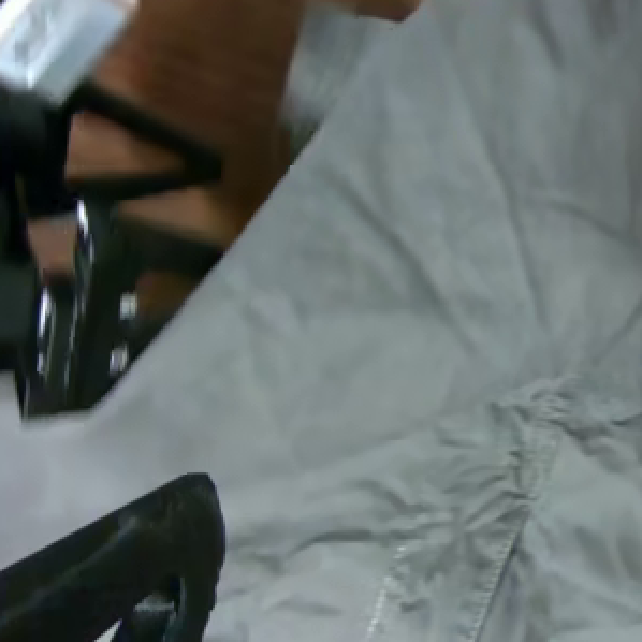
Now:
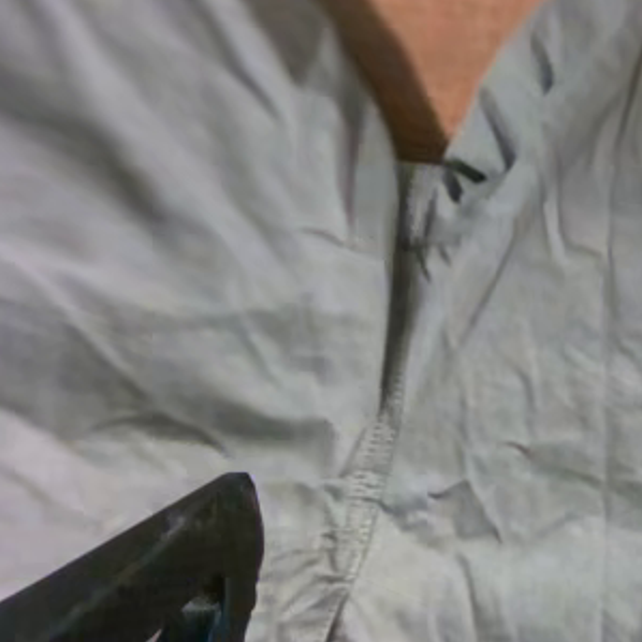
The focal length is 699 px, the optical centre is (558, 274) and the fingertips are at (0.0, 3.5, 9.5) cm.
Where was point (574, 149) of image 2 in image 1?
out of view
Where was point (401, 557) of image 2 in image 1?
[583, 478]
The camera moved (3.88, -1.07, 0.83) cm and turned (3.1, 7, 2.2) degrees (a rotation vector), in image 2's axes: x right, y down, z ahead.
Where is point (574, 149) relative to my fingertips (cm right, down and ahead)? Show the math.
Match in image 1: out of view, so can't triangulate
Depth by eye: about 28.5 cm
Right of the camera = (x - centre x) * depth / focal length = (574 - 558) * 28.5 / 699 = 0.7 cm
Down from the camera = (y - centre y) * depth / focal length = (149 - 274) * 28.5 / 699 = -5.1 cm
From the fingertips = (right, down, depth) - fingertips = (0.7, -5.1, 28.5) - (0.0, 3.5, 9.5) = (0.7, -8.6, 19.0) cm
Would the fingertips close on that exact spot? no
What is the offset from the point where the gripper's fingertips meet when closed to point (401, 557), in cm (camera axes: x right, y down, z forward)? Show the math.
Match in image 1: (583, 478)
Lens distortion: small
Without the rotation = (583, 478) rotated by (-3.1, -7, -2.2) degrees = (506, 521)
Disparity in x = 506 - 401 = 105 px
Pixels from centre = 506 - 558 = -52 px
Depth = (focal length * move right - pixels from centre * move ahead) / disparity = (699 * 3.88 - (-52) * 0.83) / 105 = (2712.12 - (-43.16)) / 105 = 2755.28 / 105 = 26.2 cm
Right of the camera = (x - centre x) * depth / focal length = (401 - 558) * 26.2 / 699 = -5.9 cm
Down from the camera = (y - centre y) * depth / focal length = (557 - 274) * 26.2 / 699 = 10.6 cm
From the fingertips = (right, down, depth) - fingertips = (-5.9, 10.6, 26.2) - (0.0, 3.5, 9.5) = (-5.9, 7.1, 16.7) cm
Would the fingertips close on that exact spot? no
